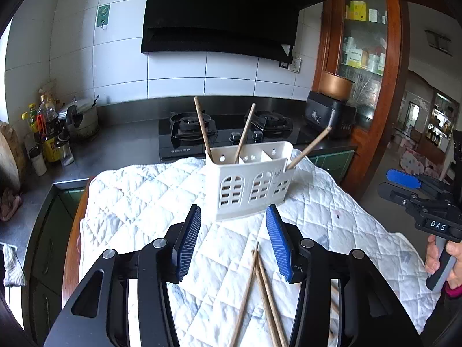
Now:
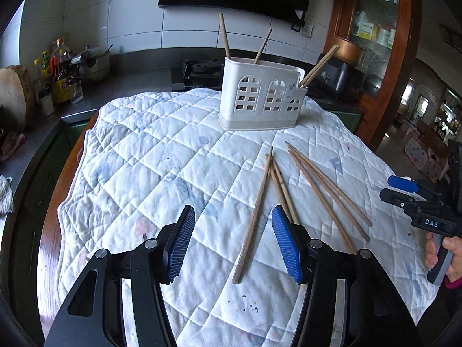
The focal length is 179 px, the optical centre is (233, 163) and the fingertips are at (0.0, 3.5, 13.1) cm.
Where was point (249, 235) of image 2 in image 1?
[236, 331]
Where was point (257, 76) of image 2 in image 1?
[240, 174]
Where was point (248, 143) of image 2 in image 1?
[234, 239]
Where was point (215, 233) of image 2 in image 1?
[208, 332]
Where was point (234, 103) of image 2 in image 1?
[218, 201]
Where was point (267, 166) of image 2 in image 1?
[252, 264]
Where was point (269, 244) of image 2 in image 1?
[251, 338]
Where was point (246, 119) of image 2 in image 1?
[232, 211]
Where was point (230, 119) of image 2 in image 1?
[216, 213]
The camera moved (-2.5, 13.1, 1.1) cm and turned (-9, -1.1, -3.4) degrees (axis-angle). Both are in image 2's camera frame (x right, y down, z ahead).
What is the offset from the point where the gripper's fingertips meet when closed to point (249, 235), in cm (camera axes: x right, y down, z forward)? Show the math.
In image 1: (236, 331)
Lens distortion: too large to triangulate
Depth ≈ 19.3 cm
Right of the camera ≈ 1.9 cm
Down from the camera ≈ 8.2 cm
From the fingertips = (right, down, depth) - fingertips = (1.9, 8.2, 19.3) - (0.0, 3.5, 13.1) = (1.9, 4.7, 6.2) cm
Between the fingers? no
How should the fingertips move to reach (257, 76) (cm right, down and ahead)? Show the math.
In image 1: (240, 174)
Lens distortion: too large to triangulate
Depth ≈ 29.9 cm
Right of the camera ≈ 4.5 cm
Down from the camera ≈ -16.0 cm
From the fingertips = (right, down, depth) - fingertips = (4.5, -16.0, 29.9) - (0.0, 3.5, 13.1) = (4.5, -19.5, 16.8) cm
Between the fingers? no
